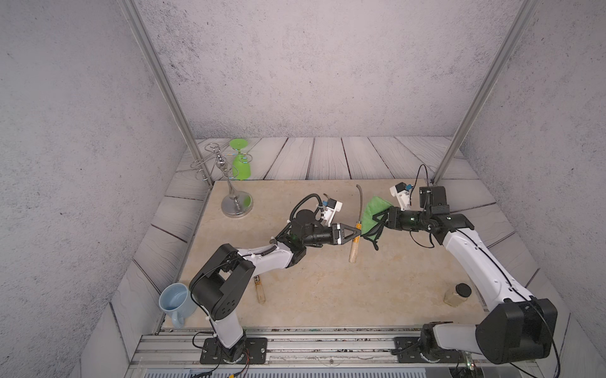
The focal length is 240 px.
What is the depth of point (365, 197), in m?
0.80
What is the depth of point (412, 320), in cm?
80.9
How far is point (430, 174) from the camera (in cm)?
124.4
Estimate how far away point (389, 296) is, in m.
0.86
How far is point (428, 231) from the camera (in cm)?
60.5
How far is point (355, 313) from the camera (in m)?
0.83
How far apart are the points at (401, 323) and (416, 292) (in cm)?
13.4
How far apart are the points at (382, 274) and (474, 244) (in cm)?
44.9
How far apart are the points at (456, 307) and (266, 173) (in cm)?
98.6
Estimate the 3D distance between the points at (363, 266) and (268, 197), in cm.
55.1
